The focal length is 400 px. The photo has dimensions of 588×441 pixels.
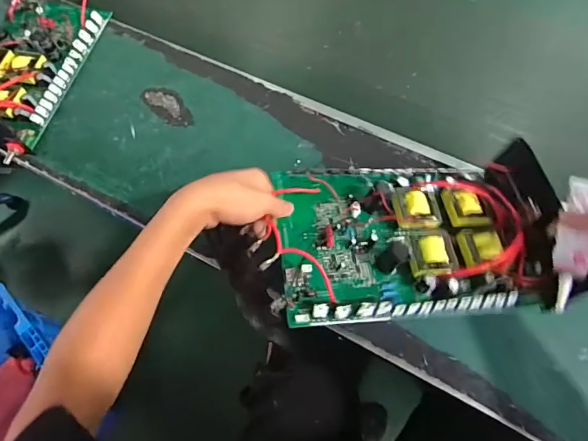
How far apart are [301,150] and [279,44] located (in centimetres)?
52.1

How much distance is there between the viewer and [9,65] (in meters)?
0.602

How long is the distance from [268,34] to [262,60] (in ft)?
0.212

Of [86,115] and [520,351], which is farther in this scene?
[86,115]

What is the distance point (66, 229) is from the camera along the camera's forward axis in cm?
141.4

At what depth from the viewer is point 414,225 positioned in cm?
45.6

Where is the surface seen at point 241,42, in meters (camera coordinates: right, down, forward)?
(-0.137, -0.463, 1.016)

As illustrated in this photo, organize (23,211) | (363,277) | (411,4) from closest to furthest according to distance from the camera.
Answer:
(363,277), (411,4), (23,211)

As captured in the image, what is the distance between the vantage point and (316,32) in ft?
3.009

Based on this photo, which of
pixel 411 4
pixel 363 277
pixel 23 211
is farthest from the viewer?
pixel 23 211

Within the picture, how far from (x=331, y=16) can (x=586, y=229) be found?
0.706m

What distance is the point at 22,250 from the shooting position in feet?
4.483

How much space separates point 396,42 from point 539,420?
672mm

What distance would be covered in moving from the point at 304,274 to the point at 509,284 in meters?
0.214

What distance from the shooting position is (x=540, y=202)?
44.5 cm

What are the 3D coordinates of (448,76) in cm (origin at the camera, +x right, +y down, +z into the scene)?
(27.6, -25.9, 72.0)

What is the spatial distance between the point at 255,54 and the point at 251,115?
48.7 cm

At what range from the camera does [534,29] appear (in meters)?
0.543

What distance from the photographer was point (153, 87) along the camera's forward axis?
62.4 centimetres

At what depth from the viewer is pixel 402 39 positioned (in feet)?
2.583

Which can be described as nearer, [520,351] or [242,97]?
[520,351]

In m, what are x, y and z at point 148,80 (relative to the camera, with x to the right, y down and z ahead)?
(-0.235, -0.228, 0.630)

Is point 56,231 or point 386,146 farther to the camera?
point 56,231
